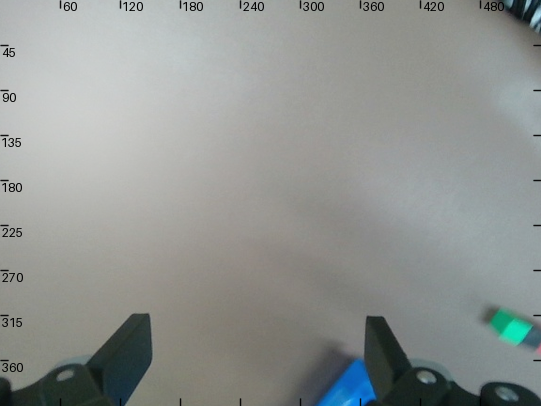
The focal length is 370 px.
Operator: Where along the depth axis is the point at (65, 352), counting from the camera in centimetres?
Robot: About 57 cm
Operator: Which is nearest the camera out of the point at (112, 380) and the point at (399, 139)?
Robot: The point at (112, 380)
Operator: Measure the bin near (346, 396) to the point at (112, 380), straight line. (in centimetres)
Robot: About 51 cm
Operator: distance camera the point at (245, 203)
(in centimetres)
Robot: About 52 cm
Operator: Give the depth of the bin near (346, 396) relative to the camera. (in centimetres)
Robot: About 54 cm
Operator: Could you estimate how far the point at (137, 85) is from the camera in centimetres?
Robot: About 48 cm
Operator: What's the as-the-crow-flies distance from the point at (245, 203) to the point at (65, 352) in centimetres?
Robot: About 36 cm
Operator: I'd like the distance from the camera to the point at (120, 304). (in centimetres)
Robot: About 55 cm
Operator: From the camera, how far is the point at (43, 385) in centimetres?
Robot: About 10 cm
